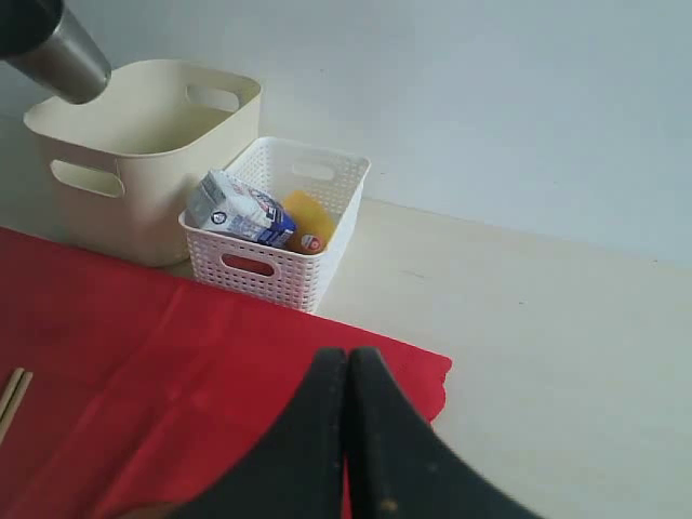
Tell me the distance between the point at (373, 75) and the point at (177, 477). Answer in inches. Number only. 18.5
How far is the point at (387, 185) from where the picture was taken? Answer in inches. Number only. 28.4
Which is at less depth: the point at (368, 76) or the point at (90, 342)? point at (90, 342)
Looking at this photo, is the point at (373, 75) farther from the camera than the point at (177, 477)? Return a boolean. True
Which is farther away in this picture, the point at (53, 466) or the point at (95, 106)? point at (95, 106)
